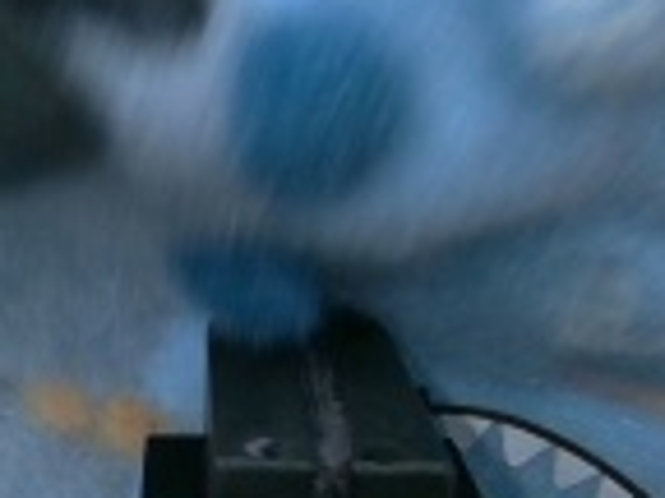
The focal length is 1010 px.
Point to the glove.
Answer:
(598, 168)

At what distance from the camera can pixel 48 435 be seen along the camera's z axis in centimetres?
13.2

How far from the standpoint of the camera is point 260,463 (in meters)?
0.070

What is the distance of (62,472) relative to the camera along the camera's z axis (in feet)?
0.424

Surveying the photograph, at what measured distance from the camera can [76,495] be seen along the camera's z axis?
12.8 centimetres
